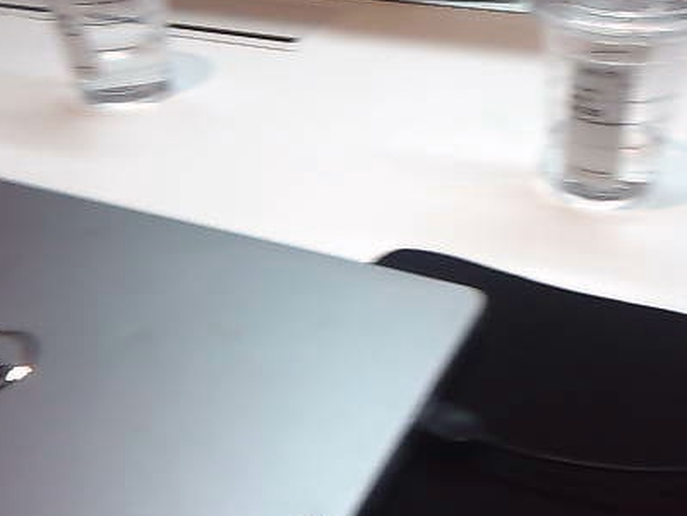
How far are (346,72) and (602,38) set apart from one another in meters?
0.27

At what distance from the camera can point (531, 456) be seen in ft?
0.88

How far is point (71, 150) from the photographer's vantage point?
0.51 metres

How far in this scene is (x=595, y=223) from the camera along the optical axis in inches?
15.81

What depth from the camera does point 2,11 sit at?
771 mm

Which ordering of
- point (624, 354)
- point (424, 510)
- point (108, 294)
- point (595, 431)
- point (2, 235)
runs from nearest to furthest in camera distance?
point (424, 510) < point (595, 431) < point (624, 354) < point (108, 294) < point (2, 235)

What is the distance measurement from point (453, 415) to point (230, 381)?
8.1cm

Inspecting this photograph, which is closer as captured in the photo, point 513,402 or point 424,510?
point 424,510

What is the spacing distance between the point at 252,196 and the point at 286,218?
0.03 m

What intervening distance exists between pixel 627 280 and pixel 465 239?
0.08 m

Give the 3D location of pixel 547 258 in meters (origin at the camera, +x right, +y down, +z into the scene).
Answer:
(0.101, 0.000, 0.379)

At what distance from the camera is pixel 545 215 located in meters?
0.41

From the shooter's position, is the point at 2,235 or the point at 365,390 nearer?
the point at 365,390

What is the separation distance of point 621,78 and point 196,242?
215mm

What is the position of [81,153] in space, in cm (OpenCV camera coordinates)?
(-16.4, -6.6, 50.6)

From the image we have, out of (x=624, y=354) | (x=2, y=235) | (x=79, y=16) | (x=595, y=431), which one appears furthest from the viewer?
(x=79, y=16)

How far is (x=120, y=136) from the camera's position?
523mm

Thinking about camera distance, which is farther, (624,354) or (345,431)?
(624,354)

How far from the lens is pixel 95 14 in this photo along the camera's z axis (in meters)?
0.52

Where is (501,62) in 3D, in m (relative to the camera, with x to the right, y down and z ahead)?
(0.124, -0.154, 0.606)

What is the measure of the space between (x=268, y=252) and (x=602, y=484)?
0.567ft

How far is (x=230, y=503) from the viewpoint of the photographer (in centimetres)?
24.1

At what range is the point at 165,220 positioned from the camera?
1.256 ft
